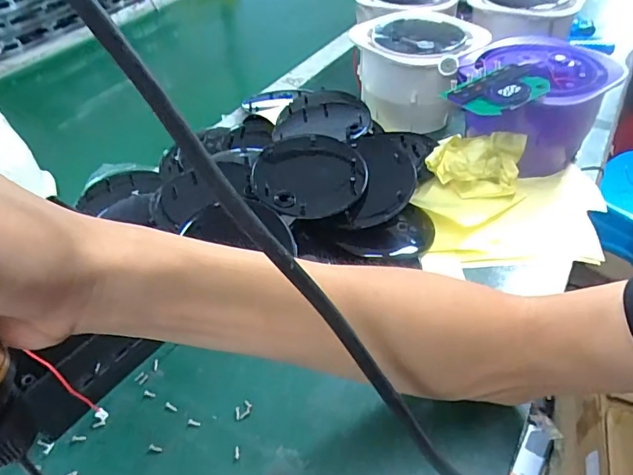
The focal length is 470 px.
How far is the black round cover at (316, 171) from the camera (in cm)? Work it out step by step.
Endpoints: (250, 177), (368, 177)
Real size ≈ 10.8 cm
Apparent size = 368 − 250 = 118 px
Distance from the camera = focal length × real size ÷ apparent size = 470 × 10.8 ÷ 118 = 43.0 cm
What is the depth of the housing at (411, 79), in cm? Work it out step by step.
Endpoints: (349, 37), (491, 37)
Real size ≈ 17.3 cm
Apparent size = 491 − 349 = 142 px
Distance from the camera = focal length × real size ÷ apparent size = 470 × 17.3 ÷ 142 = 57.3 cm
